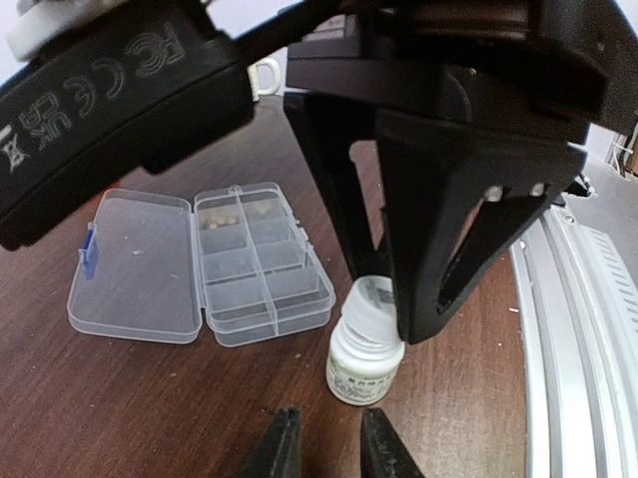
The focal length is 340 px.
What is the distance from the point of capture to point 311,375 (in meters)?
0.148

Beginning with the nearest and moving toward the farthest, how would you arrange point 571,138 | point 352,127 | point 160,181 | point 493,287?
1. point 571,138
2. point 352,127
3. point 493,287
4. point 160,181

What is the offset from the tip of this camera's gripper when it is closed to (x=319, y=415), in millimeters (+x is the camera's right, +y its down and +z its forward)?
(-5, 19, 39)

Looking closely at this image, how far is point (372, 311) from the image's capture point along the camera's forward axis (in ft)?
0.351

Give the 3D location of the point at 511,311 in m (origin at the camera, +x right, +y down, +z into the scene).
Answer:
(0.115, 0.039, 0.185)

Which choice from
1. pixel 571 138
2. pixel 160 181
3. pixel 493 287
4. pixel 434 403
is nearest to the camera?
pixel 571 138

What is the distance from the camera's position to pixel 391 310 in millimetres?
108

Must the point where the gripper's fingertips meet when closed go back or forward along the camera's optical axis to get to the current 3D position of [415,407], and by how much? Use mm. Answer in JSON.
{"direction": "forward", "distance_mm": 43}

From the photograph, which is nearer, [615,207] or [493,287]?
[493,287]

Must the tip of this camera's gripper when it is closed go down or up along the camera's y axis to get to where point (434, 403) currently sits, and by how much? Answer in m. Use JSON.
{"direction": "down", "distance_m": 0.018}

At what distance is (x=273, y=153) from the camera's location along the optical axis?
0.346 m

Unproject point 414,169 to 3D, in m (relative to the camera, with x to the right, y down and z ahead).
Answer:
(0.015, -0.014, 0.058)

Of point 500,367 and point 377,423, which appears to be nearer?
point 377,423

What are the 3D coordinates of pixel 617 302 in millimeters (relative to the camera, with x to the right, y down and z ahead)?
(222, 41, 189)

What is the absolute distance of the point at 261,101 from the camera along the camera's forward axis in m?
0.539

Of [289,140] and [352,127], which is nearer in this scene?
[352,127]

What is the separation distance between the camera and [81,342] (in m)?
0.145

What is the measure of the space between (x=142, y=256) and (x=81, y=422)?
12.0 centimetres

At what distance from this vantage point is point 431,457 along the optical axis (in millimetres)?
117

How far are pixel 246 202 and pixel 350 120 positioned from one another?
0.525 feet

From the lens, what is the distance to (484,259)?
3.69 inches

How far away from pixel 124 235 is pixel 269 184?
123 millimetres

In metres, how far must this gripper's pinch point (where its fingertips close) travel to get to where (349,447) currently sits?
0.041

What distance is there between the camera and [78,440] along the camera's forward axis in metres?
0.104

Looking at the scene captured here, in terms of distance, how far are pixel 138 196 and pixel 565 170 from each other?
287 millimetres

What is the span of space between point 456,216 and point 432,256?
1.3cm
